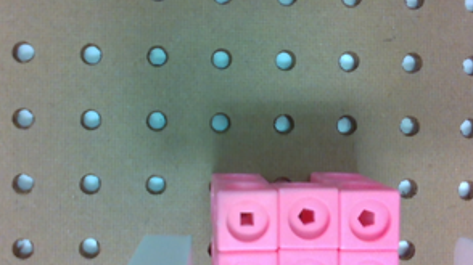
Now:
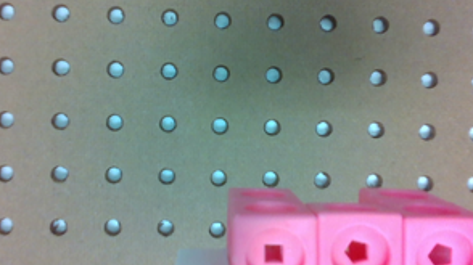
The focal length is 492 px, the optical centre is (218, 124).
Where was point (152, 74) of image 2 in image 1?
[136, 60]
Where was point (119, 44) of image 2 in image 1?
[96, 23]
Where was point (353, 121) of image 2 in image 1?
[381, 116]
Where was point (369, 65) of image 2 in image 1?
[401, 47]
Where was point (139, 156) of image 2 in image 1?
[121, 161]
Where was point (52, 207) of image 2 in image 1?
[14, 225]
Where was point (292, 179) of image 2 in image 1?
hidden
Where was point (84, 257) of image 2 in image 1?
out of view
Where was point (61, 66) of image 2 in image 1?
[25, 51]
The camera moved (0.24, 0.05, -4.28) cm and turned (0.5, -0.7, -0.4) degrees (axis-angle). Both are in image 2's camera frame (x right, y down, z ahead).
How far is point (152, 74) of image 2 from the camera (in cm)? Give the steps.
Match in image 1: (136, 60)
Lens distortion: small
With the camera's turn undone = (136, 60) rotated by (-0.5, 0.7, 0.4) degrees = (143, 64)
Shift in y = 64 - 74 = -10 px
Pixels from centre = 64 - 124 = -60 px
Depth = (focal length * move down - pixels from centre * move ahead) / shift = (492 * 0.05 - (-60) * (-4.28)) / (-10) = (24.6 - 256.8) / (-10) = -232.2 / (-10) = 23.2 cm
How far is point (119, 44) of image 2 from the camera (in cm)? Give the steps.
Match in image 1: (96, 23)
Lens distortion: small
With the camera's turn undone = (96, 23) rotated by (-0.5, 0.7, 0.4) degrees = (103, 27)
Shift in y = 27 - 44 = -17 px
Pixels from centre = 27 - 124 = -97 px
Depth = (focal length * move down - pixels from centre * move ahead) / shift = (492 * 0.05 - (-97) * (-4.28)) / (-17) = (24.6 - 415.16) / (-17) = -390.56 / (-17) = 23.0 cm
